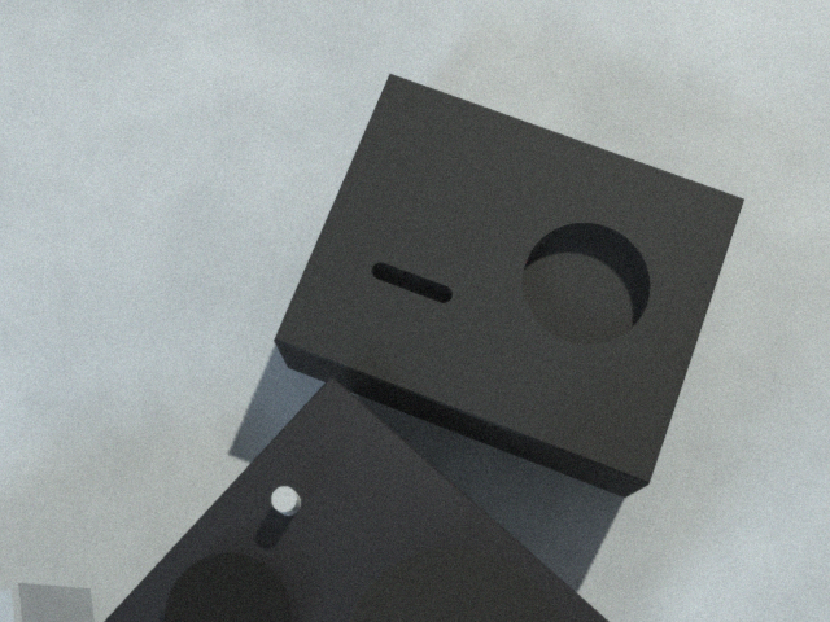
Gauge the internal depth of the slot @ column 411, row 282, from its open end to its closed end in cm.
0.7 cm.
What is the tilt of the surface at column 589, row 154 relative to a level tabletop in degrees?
0°.
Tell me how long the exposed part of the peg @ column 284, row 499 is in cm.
1.0 cm.
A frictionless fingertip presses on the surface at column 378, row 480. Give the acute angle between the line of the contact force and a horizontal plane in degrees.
90°.
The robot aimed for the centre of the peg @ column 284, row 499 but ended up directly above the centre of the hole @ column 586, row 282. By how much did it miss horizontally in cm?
8.9 cm.
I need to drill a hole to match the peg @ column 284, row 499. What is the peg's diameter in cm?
0.5 cm.
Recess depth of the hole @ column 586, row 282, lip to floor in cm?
0.8 cm.
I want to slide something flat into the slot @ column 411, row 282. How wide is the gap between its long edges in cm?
0.4 cm.
